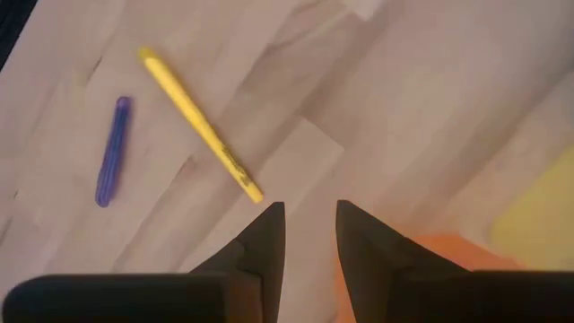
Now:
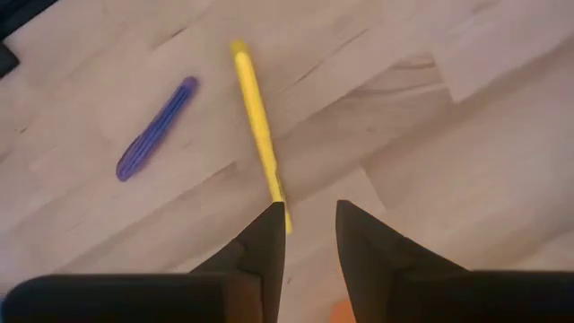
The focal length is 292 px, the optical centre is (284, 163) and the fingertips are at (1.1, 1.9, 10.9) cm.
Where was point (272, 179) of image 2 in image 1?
[223, 158]
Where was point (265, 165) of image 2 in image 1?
[213, 148]
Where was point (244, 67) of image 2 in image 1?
[157, 69]
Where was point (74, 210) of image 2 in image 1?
[79, 245]
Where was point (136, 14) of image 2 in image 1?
[59, 63]
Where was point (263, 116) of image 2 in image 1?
[193, 105]
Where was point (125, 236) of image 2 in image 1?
[131, 251]
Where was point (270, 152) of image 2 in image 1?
[212, 135]
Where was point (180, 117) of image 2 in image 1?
[129, 132]
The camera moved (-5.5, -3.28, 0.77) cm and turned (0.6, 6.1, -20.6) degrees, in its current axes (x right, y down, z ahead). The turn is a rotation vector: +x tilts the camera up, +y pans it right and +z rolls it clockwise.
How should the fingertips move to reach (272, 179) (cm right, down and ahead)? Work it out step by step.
In image 1: (223, 158)
Lens distortion: small
Without the rotation = (223, 158) rotated by (-0.6, -6.1, 20.6) degrees = (196, 134)
Parallax in x = 196 - 272 = -76 px
Pixels from centre = 196 - 284 = -88 px
Depth = (focal length * move right - pixels from centre * move ahead) / parallax = (292 * (-5.5) - (-88) * 0.77) / (-76) = (-1606 - (-67.76)) / (-76) = -1538.24 / (-76) = 20.2 cm
Right of the camera = (x - centre x) * depth / focal length = (272 - 284) * 20.2 / 292 = -0.8 cm
Down from the camera = (y - centre y) * depth / focal length = (179 - 163) * 20.2 / 292 = 1.1 cm
From the fingertips = (right, down, depth) - fingertips = (-0.8, 1.1, 20.2) - (1.1, 1.9, 10.9) = (-1.9, -0.8, 9.3) cm
Between the fingers? no
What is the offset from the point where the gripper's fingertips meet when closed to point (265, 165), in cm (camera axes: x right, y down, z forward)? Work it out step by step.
In image 1: (213, 148)
Lens distortion: small
Without the rotation = (213, 148) rotated by (-0.6, -6.1, 20.6) degrees = (190, 120)
Parallax in x = 190 - 265 = -75 px
Pixels from centre = 190 - 284 = -94 px
Depth = (focal length * move right - pixels from centre * move ahead) / parallax = (292 * (-5.5) - (-94) * 0.77) / (-75) = (-1606 - (-72.38)) / (-75) = -1533.62 / (-75) = 20.4 cm
Right of the camera = (x - centre x) * depth / focal length = (265 - 284) * 20.4 / 292 = -1.3 cm
Down from the camera = (y - centre y) * depth / focal length = (165 - 163) * 20.4 / 292 = 0.1 cm
From the fingertips = (right, down, depth) - fingertips = (-1.3, 0.1, 20.4) - (1.1, 1.9, 10.9) = (-2.4, -1.8, 9.5) cm
Between the fingers? no
